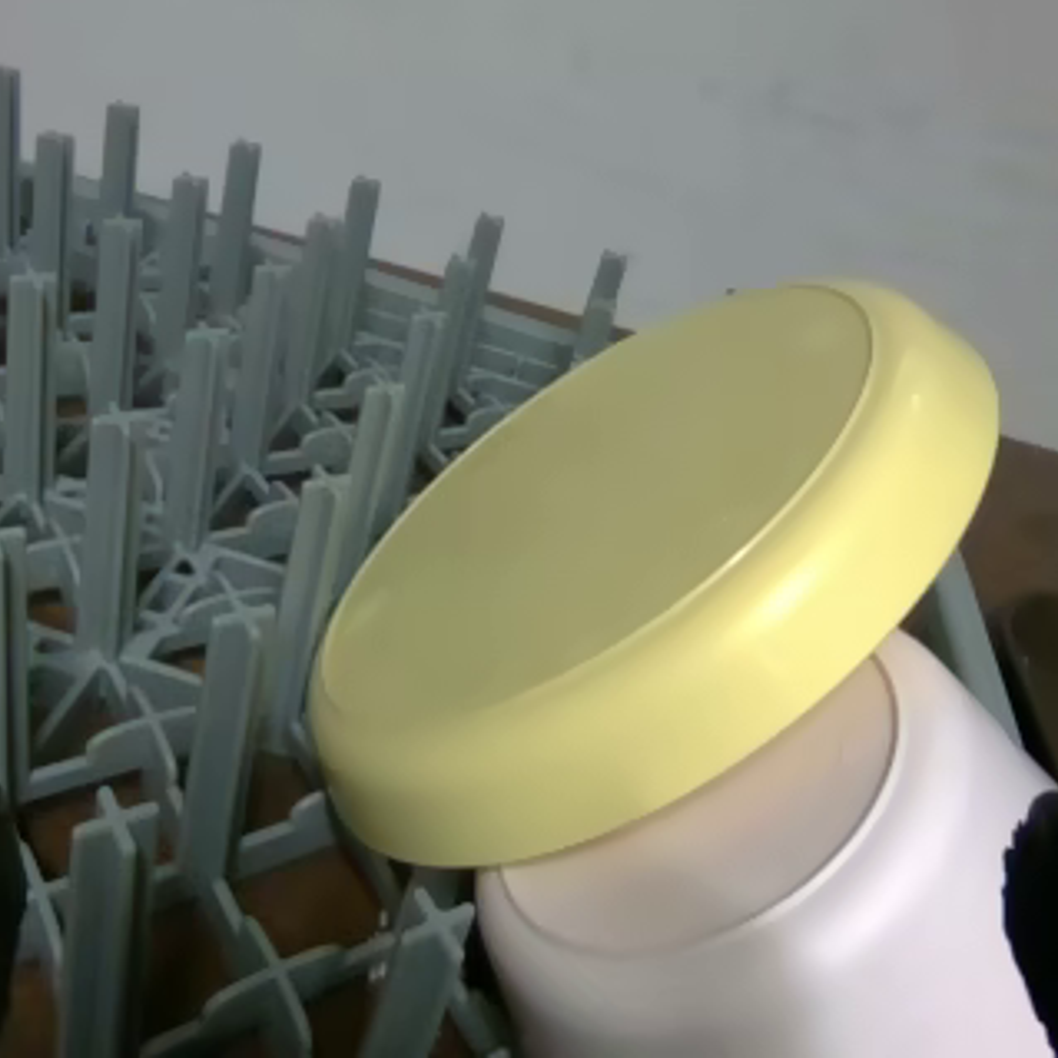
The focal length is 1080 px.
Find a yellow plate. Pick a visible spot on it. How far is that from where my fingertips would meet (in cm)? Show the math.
Where the fingertips would meet: pixel (507, 844), depth: about 9.5 cm
Yellow plate: pixel (678, 545), depth: about 20.3 cm
Forward = object depth - fingertip depth = 20.3 - 9.5 = 10.8 cm
Right of the fingertips: about 3.1 cm
Down from the fingertips: about -1.8 cm
Distance = sqrt(forward^2 + right^2 + down^2) = sqrt(10.8^2 + 3.1^2 + (-1.8)^2) = 11.4 cm
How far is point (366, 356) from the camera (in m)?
0.484
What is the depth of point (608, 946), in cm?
17.5
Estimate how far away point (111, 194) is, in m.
0.467
